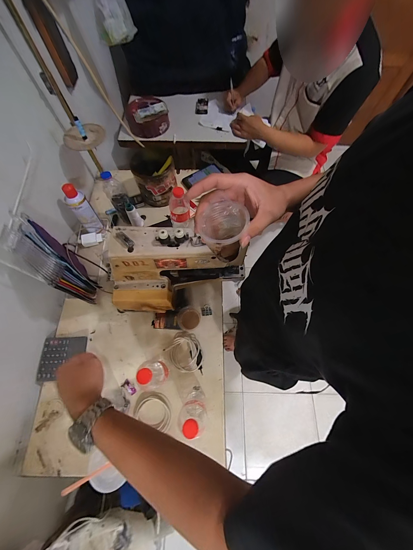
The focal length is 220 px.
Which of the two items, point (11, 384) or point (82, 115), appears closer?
point (11, 384)

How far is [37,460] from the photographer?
56.4 centimetres

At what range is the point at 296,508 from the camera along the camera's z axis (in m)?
0.17

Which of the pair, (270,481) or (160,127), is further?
(160,127)

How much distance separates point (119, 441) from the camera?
0.28 m

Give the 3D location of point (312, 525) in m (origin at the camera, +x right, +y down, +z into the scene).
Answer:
(0.077, 0.183, 0.160)

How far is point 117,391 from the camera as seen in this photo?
629mm

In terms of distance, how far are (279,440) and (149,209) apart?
139.8 cm

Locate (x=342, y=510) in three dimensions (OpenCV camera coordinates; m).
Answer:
(0.095, 0.163, 0.152)

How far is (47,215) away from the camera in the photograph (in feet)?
2.24

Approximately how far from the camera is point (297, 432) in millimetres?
1253

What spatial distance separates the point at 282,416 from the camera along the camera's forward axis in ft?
4.25

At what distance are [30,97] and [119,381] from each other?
0.83m

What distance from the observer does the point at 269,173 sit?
1.10m

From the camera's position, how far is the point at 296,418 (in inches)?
50.64

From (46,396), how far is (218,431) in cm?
49.4

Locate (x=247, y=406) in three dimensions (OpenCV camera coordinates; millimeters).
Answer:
(244, 783, 1309)

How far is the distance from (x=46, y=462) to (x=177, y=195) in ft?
2.56

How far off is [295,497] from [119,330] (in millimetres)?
632

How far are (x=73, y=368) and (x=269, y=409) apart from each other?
1.30 m

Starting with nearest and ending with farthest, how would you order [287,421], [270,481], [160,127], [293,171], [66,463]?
1. [270,481]
2. [66,463]
3. [160,127]
4. [293,171]
5. [287,421]

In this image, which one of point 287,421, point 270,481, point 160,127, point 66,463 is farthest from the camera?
point 287,421
